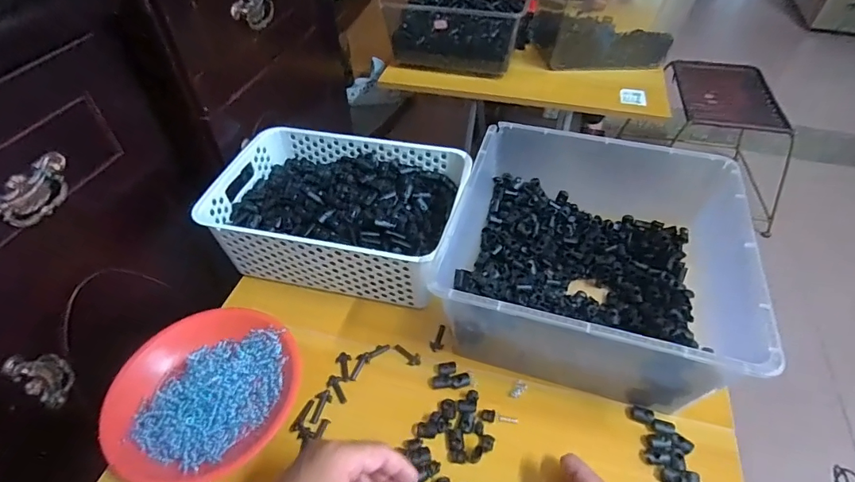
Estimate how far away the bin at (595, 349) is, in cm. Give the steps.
Edge pixels: (427, 287), (767, 287)
True span ≈ 39.7 cm
Span in pixels = 767 - 427 = 340 px
Focal length ≈ 460 px
Distance = focal length × true span / span in pixels = 460 × 39.7 / 340 = 53.7 cm
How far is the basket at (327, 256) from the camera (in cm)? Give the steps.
Edge pixels: (194, 205), (436, 251)
True span ≈ 33.0 cm
Span in pixels = √((436 - 194)² + (251 - 205)²) = 246 px
Distance = focal length × true span / span in pixels = 460 × 33.0 / 246 = 61.7 cm
